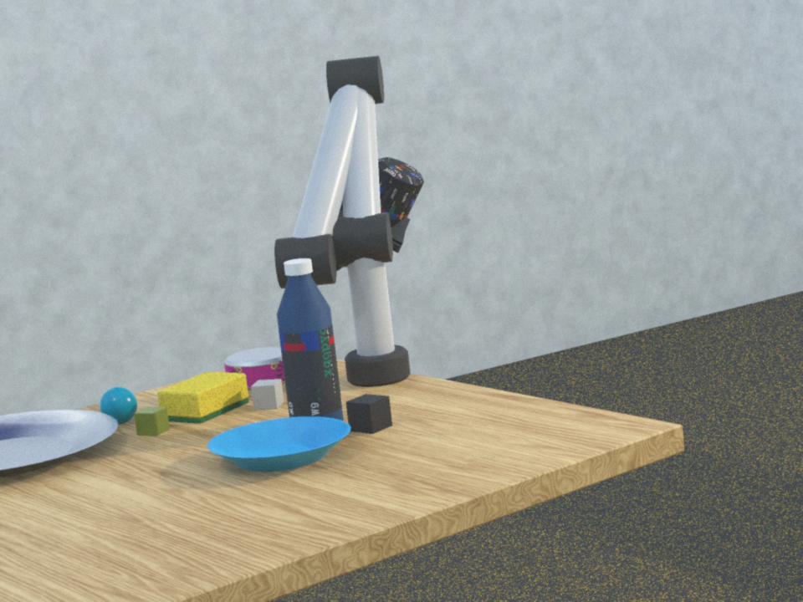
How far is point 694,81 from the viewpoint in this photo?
5.778 meters

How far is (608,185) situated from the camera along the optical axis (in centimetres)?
565.9

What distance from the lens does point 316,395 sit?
2.066 m

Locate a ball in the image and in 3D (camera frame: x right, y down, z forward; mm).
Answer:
(119,404), at (-326, 119, 2169)

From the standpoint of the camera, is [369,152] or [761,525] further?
[761,525]

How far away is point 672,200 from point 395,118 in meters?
1.022

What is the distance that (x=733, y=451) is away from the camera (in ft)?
14.543

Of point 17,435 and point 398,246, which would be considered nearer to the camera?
point 17,435

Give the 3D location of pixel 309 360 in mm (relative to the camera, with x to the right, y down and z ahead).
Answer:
(-100, 65, 2058)

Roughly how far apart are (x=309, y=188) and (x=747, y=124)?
12.752ft

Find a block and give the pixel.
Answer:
(267, 394)

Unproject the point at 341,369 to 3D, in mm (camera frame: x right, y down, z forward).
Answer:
(-75, 86, 2342)

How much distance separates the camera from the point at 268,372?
2281 millimetres

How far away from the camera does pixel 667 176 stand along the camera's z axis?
5.768 metres

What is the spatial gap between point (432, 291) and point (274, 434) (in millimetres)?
3381

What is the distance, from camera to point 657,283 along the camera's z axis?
5796 mm

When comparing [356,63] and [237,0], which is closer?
[356,63]

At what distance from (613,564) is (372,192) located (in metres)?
1.717

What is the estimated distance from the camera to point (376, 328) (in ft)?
7.333
